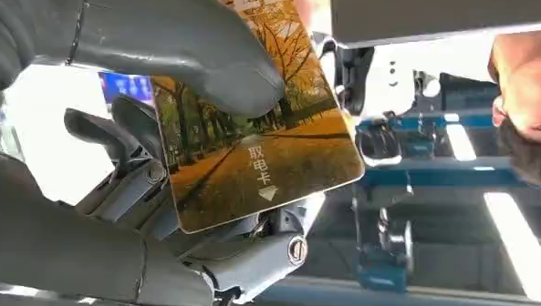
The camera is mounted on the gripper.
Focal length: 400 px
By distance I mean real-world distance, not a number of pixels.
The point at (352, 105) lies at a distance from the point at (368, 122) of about 0.5 feet.
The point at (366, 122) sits 6.3 feet from the camera.
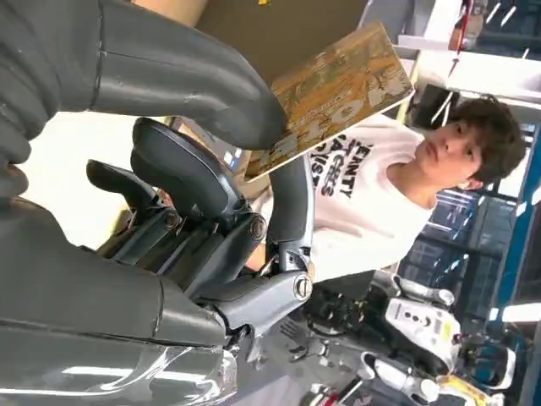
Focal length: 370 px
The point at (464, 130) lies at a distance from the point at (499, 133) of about 0.2 feet.
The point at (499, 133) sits 2.5 feet from the camera.
